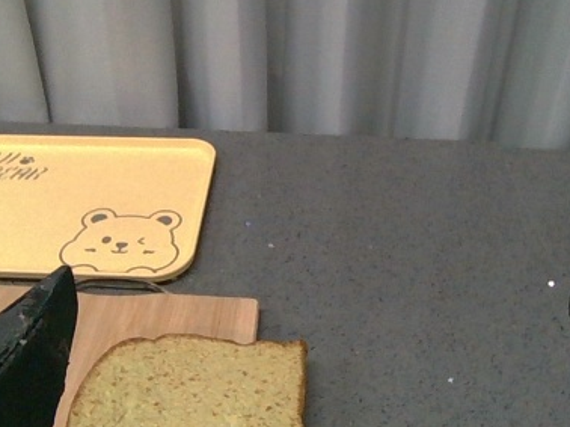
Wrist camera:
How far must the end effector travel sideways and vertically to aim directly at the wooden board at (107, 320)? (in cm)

left 12.4 / down 26.6

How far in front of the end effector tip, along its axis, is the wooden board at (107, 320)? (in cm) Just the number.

24.7

